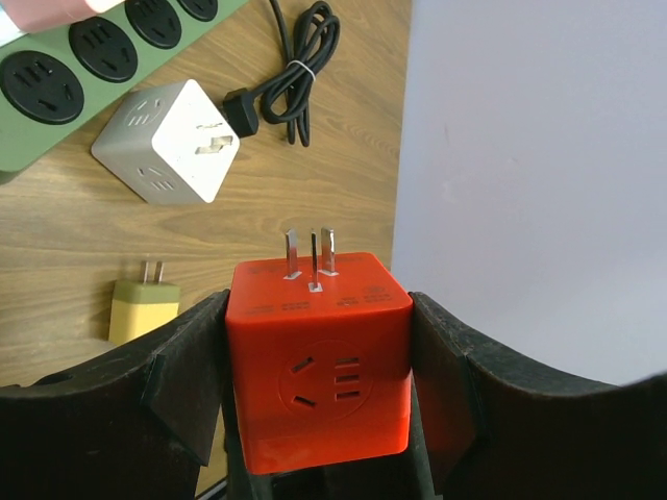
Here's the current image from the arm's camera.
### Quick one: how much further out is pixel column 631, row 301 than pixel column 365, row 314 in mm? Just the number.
504

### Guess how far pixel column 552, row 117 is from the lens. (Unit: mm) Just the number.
680

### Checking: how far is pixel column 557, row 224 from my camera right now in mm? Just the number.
679

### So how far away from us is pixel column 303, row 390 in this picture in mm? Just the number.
130

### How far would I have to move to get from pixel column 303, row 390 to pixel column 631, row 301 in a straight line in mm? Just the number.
687

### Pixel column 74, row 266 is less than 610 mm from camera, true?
Yes.

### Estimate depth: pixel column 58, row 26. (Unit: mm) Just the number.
213

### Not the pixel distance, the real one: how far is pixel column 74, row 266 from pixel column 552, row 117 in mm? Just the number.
720

